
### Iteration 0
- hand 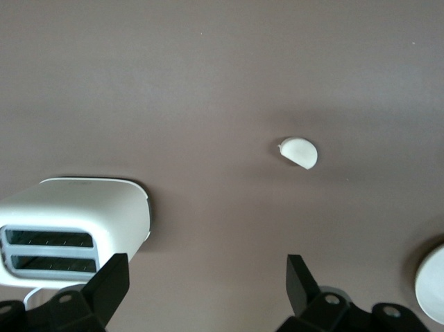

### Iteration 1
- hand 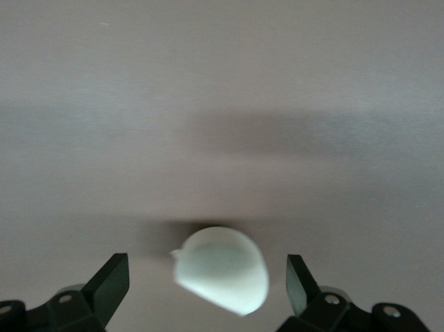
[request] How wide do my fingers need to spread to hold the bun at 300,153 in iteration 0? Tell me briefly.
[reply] I'd say 4cm.
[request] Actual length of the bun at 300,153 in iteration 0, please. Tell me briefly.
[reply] I'd say 7cm.
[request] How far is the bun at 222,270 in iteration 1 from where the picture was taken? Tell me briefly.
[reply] Roughly 17cm.
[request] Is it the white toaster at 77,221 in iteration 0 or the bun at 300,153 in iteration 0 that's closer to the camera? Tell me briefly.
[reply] The white toaster is nearer.
